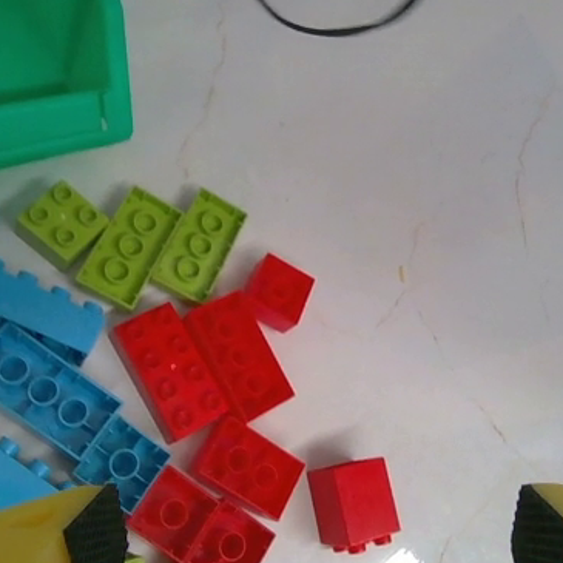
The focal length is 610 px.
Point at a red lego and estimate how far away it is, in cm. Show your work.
Pixel: (352, 491)
Opposite edges: (346, 462), (363, 552)
Span in pixels = √((363 - 346)² + (552 - 462)²) = 92 px
Real span ≈ 4.5 cm
Distance = focal length × real span / span in pixels = 610 × 4.5 / 92 = 29.8 cm
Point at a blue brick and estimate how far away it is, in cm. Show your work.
Pixel: (16, 374)
Opposite edges: (19, 420), (61, 359)
Span in pixels = √((61 - 19)² + (420 - 359)²) = 74 px
Real span ≈ 3.1 cm
Distance = focal length × real span / span in pixels = 610 × 3.1 / 74 = 25.6 cm
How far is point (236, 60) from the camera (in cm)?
40.3
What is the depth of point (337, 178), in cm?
40.9
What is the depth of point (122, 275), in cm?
31.4
